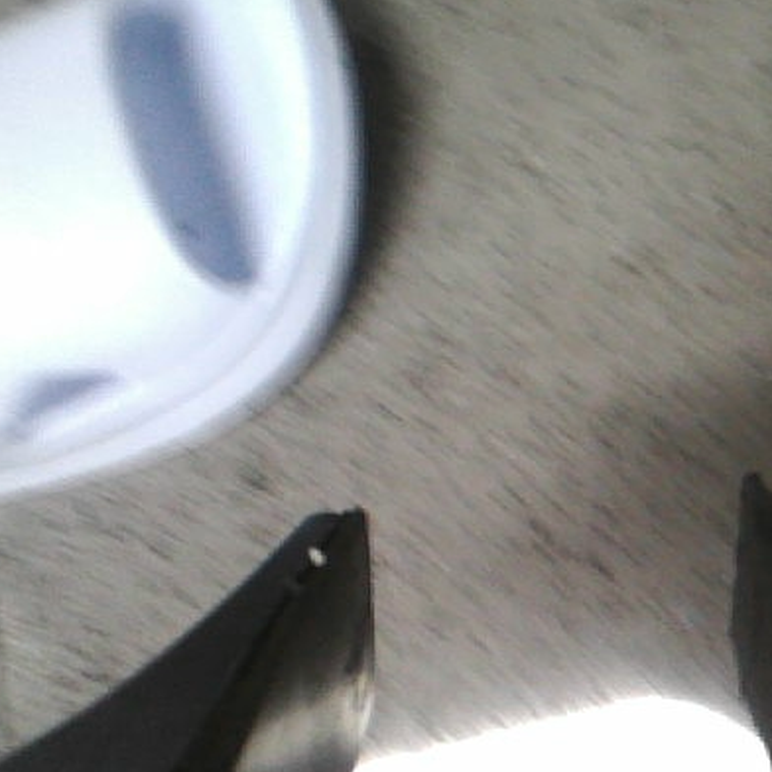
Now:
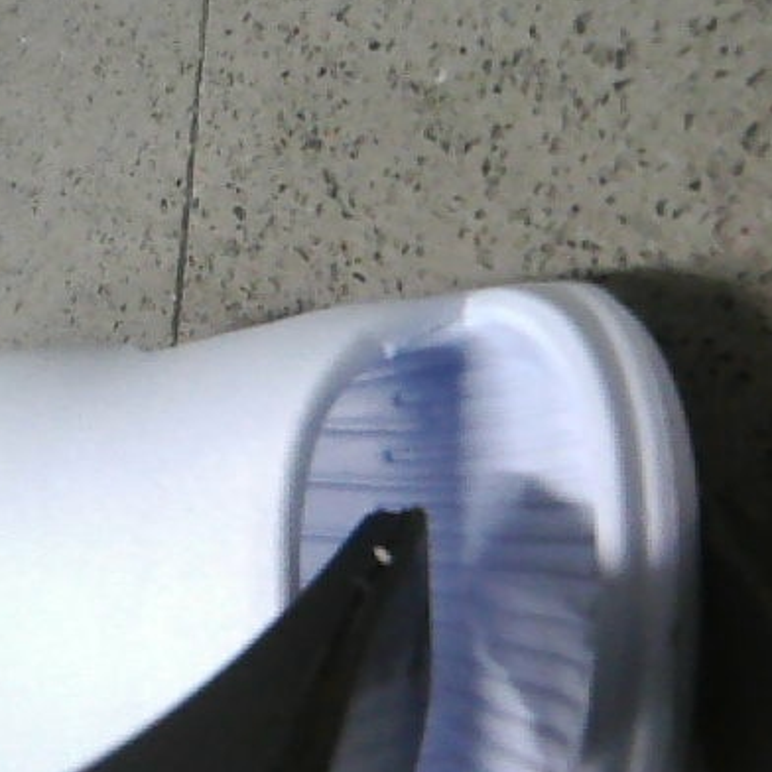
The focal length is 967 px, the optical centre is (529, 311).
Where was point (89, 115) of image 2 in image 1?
out of view
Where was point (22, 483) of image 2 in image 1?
out of view
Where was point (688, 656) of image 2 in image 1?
on the gripper
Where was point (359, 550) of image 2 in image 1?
on the gripper
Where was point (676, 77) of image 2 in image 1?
out of view
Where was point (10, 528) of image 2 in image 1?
out of view
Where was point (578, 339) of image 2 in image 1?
out of view
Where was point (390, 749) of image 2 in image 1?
on the gripper
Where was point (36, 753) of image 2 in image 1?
out of view
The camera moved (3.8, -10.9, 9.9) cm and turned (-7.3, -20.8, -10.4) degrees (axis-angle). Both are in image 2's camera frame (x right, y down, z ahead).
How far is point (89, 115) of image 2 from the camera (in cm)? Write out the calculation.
Match in image 1: out of view, so can't triangulate
Depth by eye ≈ 26.8 cm
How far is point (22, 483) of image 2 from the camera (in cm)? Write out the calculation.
Match in image 1: out of view, so can't triangulate
Depth by eye ≈ 14.5 cm
